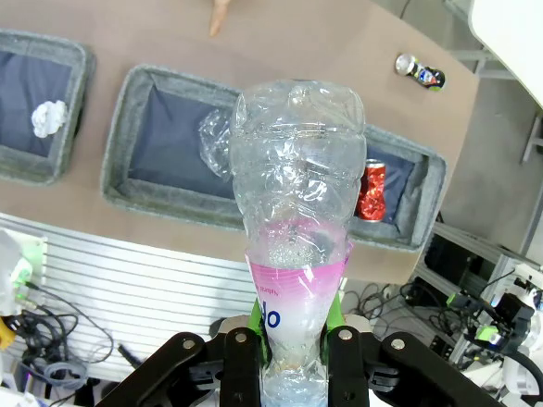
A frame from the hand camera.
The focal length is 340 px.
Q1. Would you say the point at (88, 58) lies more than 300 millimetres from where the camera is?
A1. yes

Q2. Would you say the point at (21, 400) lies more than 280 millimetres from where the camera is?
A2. yes

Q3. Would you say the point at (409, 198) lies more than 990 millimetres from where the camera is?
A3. no

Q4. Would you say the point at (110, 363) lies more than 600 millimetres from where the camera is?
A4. yes

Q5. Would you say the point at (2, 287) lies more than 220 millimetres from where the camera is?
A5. yes

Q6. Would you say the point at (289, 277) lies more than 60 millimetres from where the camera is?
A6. yes

